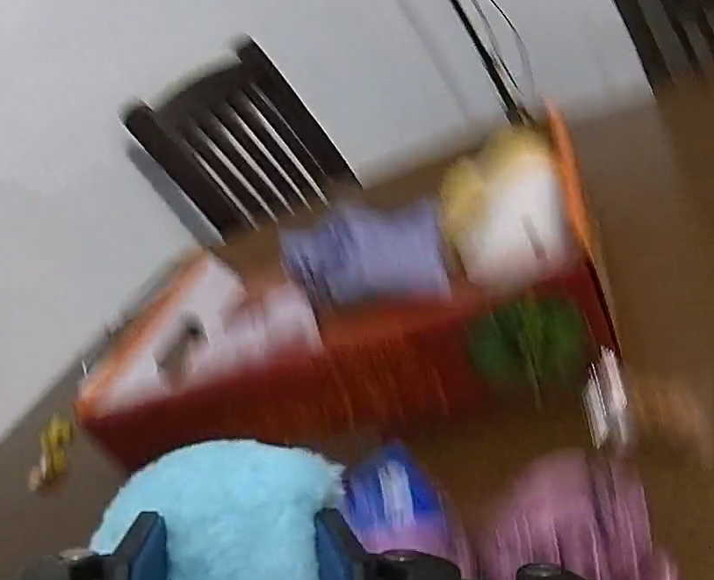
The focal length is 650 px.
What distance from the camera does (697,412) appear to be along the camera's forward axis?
0.242 meters

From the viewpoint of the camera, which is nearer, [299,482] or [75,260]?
[299,482]

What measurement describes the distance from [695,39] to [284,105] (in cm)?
81.5

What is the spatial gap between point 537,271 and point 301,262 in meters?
0.226

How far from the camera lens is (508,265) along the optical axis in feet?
1.134

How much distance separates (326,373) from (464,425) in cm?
7.2

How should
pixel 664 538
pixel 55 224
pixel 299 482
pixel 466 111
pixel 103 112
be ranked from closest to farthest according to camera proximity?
1. pixel 299 482
2. pixel 664 538
3. pixel 55 224
4. pixel 103 112
5. pixel 466 111

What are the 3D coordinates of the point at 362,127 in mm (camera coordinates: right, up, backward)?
(21, 383, -1518)

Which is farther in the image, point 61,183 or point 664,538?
point 61,183

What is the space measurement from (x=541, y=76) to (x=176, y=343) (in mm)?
1649

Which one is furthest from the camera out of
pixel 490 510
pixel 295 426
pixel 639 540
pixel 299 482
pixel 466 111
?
pixel 466 111

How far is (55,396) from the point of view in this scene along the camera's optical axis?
70.0cm

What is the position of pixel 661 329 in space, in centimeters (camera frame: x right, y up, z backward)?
(15.0, -1.5, -29.4)

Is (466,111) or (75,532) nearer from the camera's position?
(75,532)

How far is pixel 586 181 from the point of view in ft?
1.546

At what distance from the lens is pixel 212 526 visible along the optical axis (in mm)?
124

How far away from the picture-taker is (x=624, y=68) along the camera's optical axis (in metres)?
1.733

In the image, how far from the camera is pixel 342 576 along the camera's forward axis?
10.2 centimetres

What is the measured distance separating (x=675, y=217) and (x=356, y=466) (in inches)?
9.64

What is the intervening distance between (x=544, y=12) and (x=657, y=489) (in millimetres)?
1784

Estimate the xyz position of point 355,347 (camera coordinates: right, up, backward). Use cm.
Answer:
(-0.1, -2.6, -29.9)

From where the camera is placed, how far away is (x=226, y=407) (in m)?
0.344

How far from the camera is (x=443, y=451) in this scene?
0.304m
